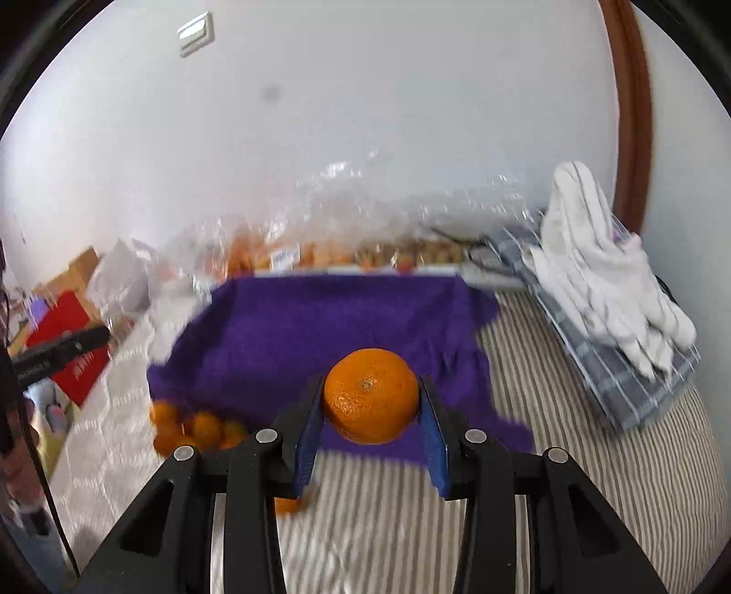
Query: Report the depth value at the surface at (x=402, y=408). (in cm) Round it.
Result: Roughly 10 cm.
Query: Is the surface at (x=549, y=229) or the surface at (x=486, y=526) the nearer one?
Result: The surface at (x=486, y=526).
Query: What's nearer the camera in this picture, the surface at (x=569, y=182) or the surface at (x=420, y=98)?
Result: The surface at (x=569, y=182).
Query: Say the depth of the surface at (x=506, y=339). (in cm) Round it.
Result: Roughly 28 cm.
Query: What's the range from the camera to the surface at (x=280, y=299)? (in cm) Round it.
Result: Roughly 37 cm.
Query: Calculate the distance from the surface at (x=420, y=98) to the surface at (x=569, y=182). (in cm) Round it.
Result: Roughly 26 cm.
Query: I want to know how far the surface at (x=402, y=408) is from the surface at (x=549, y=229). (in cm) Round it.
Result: Roughly 35 cm.
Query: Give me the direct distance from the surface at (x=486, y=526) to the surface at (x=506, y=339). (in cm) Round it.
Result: Roughly 27 cm.
